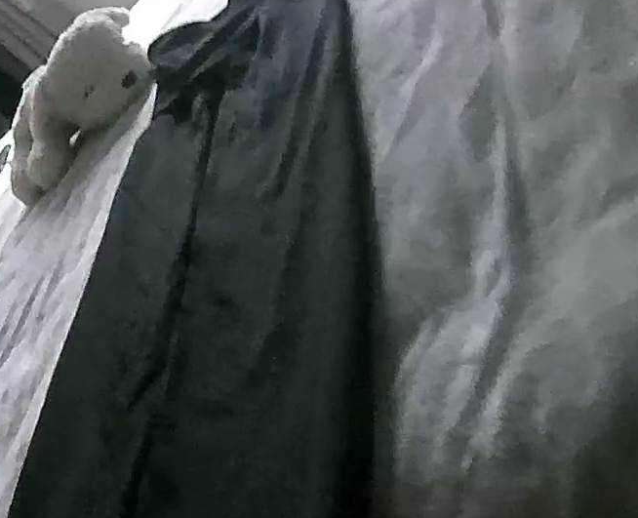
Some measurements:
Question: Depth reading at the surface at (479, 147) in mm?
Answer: 230

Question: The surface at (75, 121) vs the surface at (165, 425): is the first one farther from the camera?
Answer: Yes.

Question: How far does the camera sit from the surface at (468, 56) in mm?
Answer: 274

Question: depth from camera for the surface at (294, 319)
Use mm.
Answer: 240

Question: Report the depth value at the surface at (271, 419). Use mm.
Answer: 207

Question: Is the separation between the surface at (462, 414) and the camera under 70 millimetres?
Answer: No.

